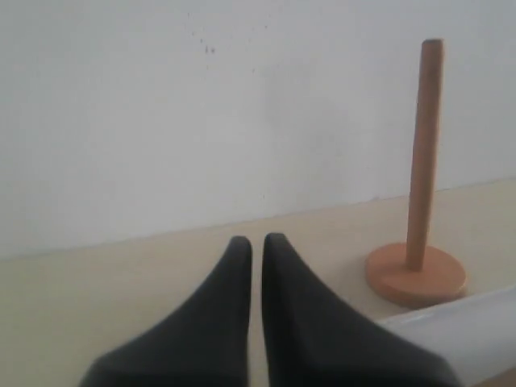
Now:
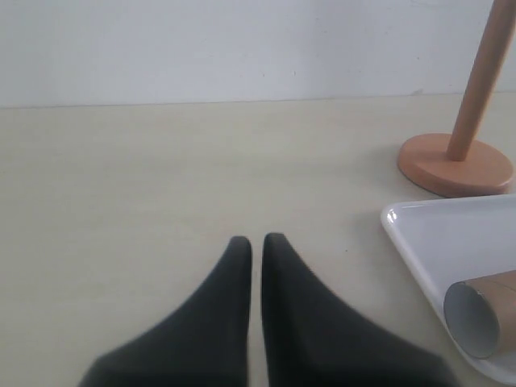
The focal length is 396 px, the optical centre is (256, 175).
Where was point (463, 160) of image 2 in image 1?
[421, 269]
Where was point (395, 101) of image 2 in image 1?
[356, 210]
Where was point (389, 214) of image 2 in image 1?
hidden
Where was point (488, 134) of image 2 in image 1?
[441, 234]
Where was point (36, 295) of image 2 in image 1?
out of view
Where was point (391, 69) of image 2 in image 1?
[347, 183]
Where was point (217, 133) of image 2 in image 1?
[199, 268]
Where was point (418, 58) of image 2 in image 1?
[367, 171]
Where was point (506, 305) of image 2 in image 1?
out of view
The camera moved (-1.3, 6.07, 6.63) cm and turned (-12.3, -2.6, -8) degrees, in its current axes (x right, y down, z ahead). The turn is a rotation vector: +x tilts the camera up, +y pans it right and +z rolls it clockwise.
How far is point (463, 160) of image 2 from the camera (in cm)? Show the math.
Match in image 1: (421, 269)
Lens distortion: small
Corrected for the turn = (421, 269) rotated by (12.3, 2.6, 8) degrees = (428, 206)
Parallax in y = 206 - 160 = 46 px
Pixels from centre = 206 - 175 = 31 px
Depth = (focal length × move down - pixels from centre × move ahead) / parallax = (396 × 6.07 - 31 × 6.63) / 46 = (2403.72 - 205.53) / 46 = 2198.19 / 46 = 47.8 cm
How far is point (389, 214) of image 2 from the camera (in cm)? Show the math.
Match in image 1: hidden, so can't triangulate
Depth by eye ≈ 41.6 cm
